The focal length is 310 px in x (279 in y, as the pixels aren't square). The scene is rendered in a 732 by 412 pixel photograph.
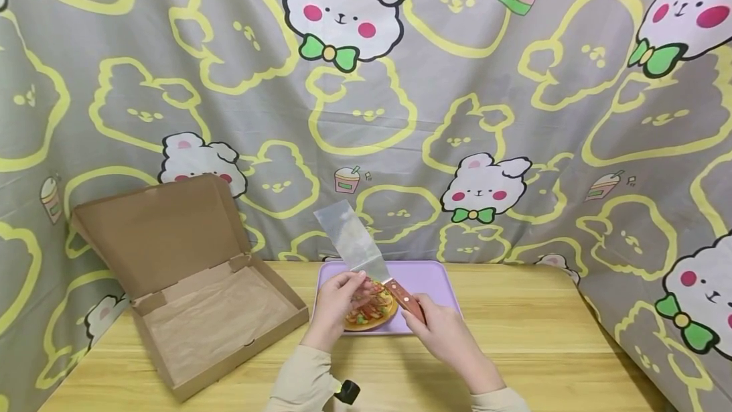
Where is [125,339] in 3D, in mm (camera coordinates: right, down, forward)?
(-448, 277, 586)

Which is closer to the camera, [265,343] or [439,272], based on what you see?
[265,343]

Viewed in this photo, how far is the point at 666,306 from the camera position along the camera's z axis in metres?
0.45

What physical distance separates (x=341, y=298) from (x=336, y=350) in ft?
0.52

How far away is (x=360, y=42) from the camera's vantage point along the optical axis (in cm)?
54.4

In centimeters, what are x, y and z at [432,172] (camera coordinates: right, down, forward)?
(14.1, -7.7, 66.1)

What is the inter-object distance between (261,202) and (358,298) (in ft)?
1.05

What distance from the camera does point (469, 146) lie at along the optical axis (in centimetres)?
64.9

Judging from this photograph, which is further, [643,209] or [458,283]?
[458,283]

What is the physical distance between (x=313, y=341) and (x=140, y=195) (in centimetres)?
45.5

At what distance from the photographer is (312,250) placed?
2.500 ft

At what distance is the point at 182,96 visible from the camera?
580mm

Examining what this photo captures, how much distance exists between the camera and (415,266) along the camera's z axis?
769 mm

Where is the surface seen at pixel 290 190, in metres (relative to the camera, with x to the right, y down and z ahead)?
(-0.164, -0.036, 0.683)

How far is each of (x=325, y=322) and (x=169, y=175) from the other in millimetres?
481

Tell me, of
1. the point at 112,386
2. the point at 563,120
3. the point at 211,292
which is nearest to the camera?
the point at 112,386

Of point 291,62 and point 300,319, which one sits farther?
point 300,319

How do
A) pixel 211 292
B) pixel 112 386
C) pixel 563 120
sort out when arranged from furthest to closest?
pixel 211 292 → pixel 563 120 → pixel 112 386

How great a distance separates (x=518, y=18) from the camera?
1.765 feet

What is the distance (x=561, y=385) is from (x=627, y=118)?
1.624ft

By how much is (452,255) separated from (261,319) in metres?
0.47

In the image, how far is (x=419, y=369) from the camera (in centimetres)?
53.3

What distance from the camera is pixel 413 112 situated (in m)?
0.59
